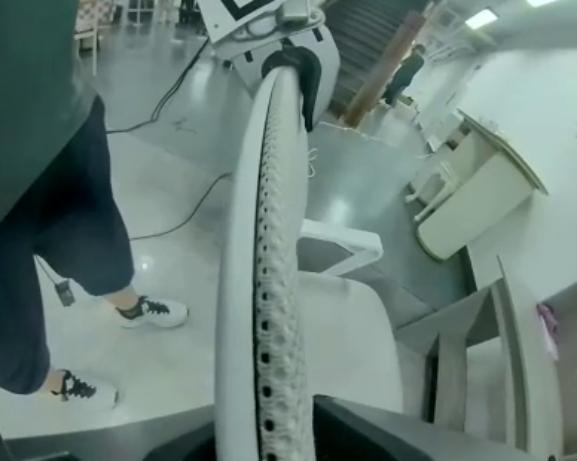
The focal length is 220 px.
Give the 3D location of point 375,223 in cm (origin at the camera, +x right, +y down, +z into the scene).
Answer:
(50.4, -5.0, 127.2)

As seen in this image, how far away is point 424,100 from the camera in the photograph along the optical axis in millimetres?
4806

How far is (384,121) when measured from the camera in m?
3.371

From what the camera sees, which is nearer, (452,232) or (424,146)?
(452,232)

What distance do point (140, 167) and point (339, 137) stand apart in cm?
160.7

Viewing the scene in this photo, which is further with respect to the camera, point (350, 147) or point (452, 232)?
point (350, 147)

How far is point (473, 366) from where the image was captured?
78.4cm

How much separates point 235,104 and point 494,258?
210.5 centimetres

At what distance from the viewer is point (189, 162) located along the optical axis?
104.5 cm

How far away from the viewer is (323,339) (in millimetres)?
513

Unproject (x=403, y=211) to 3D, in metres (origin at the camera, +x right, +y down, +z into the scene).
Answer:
(0.820, -0.157, 1.529)

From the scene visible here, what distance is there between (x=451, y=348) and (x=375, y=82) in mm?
2489

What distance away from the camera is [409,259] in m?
1.181

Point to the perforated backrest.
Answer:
(265, 269)

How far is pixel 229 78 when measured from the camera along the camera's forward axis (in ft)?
6.827

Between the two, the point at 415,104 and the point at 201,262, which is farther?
the point at 415,104

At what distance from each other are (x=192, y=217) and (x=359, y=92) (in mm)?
2212

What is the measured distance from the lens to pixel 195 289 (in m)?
0.933
